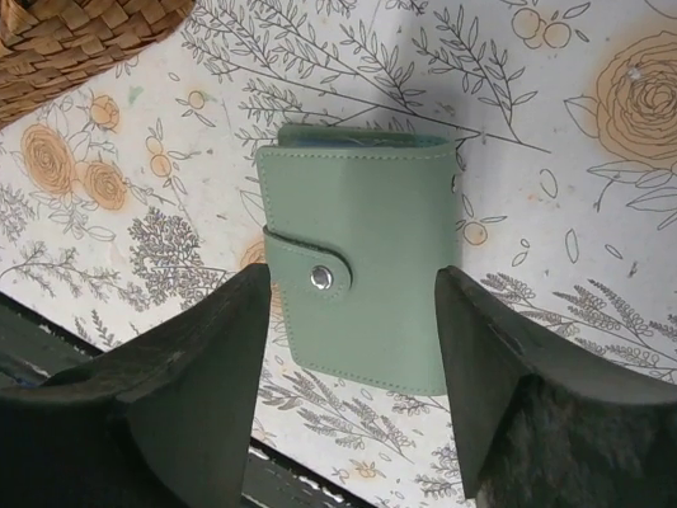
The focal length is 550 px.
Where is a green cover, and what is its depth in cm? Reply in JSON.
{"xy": [358, 184], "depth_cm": 20.2}
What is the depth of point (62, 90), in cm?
26.1
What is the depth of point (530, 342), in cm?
9.1
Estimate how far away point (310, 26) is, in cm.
20.8
